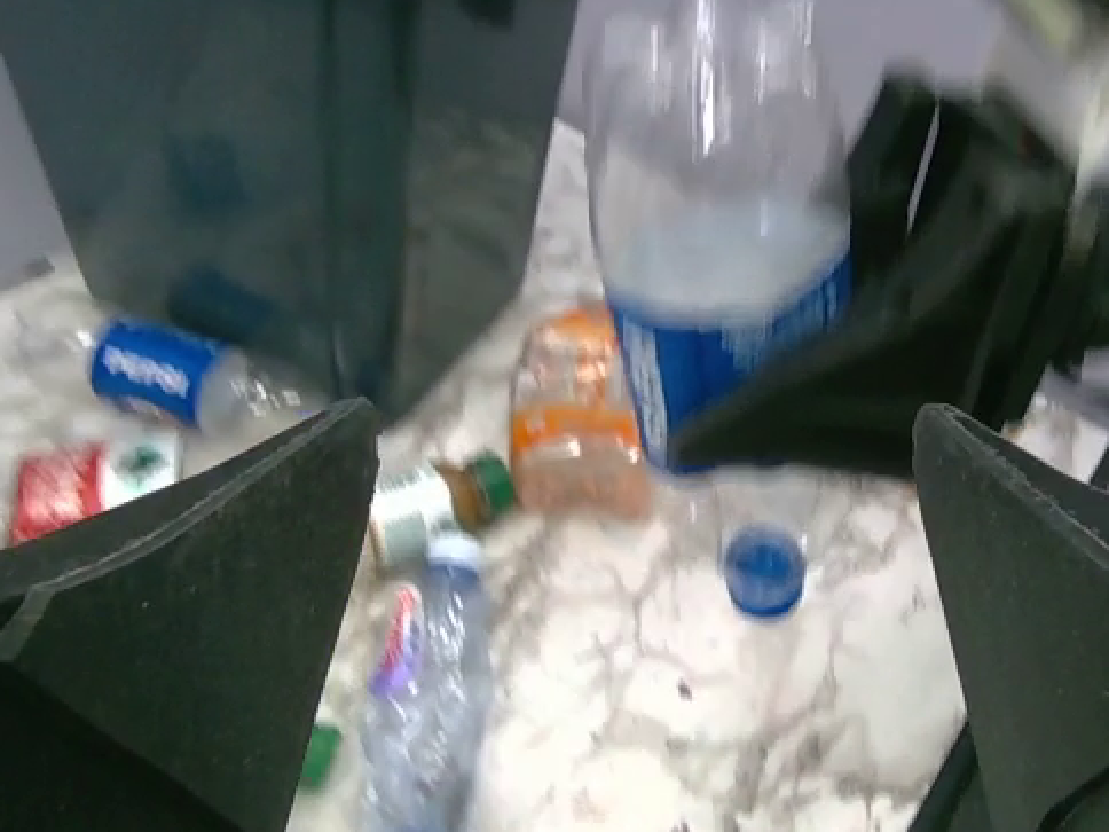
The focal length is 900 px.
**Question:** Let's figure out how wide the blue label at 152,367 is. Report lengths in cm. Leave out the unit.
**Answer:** 7.4

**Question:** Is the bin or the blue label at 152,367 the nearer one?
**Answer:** bin

